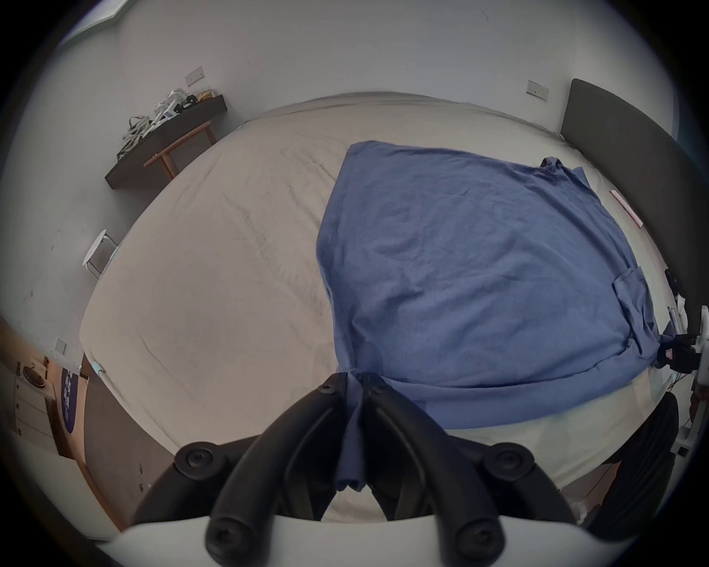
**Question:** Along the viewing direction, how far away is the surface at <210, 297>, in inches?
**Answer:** Roughly 8.6 inches.

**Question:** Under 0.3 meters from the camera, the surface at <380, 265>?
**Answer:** Yep.

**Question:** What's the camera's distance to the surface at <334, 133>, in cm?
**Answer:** Roughly 47.1 centimeters.

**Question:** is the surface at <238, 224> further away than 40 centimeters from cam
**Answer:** Nope.

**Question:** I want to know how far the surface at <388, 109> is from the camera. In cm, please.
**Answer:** Roughly 61.3 centimeters.

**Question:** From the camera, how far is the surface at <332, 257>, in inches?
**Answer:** Roughly 8.9 inches.

